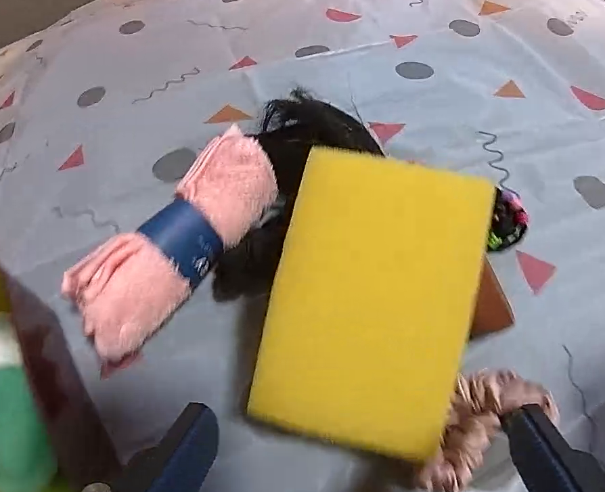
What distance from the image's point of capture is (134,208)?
0.809 ft

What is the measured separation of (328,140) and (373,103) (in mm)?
96

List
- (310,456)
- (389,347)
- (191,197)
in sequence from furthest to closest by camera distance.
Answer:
(191,197) > (310,456) > (389,347)

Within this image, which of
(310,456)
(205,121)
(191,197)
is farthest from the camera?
(205,121)

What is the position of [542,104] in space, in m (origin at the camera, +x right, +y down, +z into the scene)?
(0.188, -0.120, 0.282)

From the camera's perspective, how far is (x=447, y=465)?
5.43 inches

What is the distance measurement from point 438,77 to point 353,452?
0.920 feet

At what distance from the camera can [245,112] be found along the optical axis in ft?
0.959

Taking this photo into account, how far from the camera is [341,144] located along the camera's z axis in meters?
0.210

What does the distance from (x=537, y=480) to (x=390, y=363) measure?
0.061 m

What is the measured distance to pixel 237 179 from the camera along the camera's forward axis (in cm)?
19.7

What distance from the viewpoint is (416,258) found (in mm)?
133

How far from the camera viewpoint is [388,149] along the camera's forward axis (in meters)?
0.257

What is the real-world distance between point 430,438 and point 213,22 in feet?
1.491

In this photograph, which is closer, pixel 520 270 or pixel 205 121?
pixel 520 270

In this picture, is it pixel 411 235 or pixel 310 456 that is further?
pixel 310 456

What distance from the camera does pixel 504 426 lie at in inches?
5.91

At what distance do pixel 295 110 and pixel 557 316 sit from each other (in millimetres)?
177

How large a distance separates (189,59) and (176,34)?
67mm

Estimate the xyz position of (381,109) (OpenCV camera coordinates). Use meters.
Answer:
(0.053, -0.098, 0.282)

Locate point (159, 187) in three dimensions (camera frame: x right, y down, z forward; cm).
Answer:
(-9.2, -3.9, 25.4)

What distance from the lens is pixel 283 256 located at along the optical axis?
0.144m
